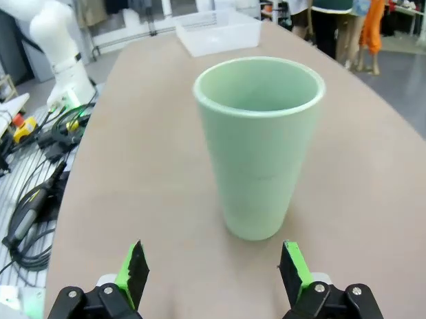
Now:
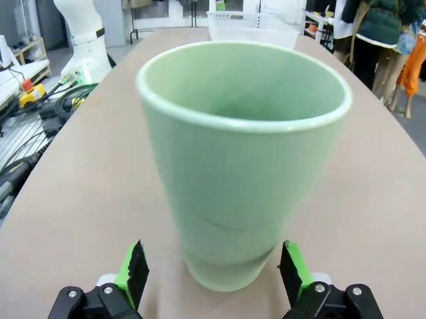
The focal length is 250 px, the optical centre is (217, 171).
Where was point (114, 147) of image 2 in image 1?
[135, 151]
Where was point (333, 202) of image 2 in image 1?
[320, 154]
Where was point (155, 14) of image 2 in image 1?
[113, 26]
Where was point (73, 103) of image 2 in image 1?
[68, 127]
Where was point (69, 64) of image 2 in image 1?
[54, 92]
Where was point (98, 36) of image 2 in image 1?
[77, 60]
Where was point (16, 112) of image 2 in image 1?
[13, 148]
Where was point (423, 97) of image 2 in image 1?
[388, 51]
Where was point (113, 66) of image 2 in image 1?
[94, 85]
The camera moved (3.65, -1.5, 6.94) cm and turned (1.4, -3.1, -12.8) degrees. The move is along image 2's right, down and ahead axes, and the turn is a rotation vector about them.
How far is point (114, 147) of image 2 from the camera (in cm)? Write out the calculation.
Match in image 1: (135, 151)
Lens distortion: too large to triangulate
Estimated depth ≈ 30.7 cm
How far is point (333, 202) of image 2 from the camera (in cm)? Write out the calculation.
Match in image 1: (320, 154)
Lens distortion: too large to triangulate
Estimated depth ≈ 25.0 cm
